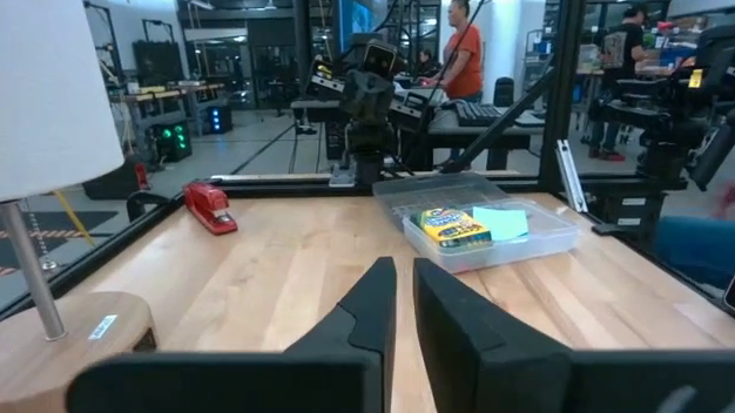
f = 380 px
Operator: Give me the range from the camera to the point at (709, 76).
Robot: Around 0.659 meters.
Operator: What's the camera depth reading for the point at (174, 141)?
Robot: Somewhere near 4.322 meters.
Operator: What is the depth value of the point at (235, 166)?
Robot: Somewhere near 3.989 meters.
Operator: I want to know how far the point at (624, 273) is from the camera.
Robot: It's roughly 0.454 meters from the lens.
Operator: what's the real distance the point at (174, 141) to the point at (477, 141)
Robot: It comes to 4.363 meters.
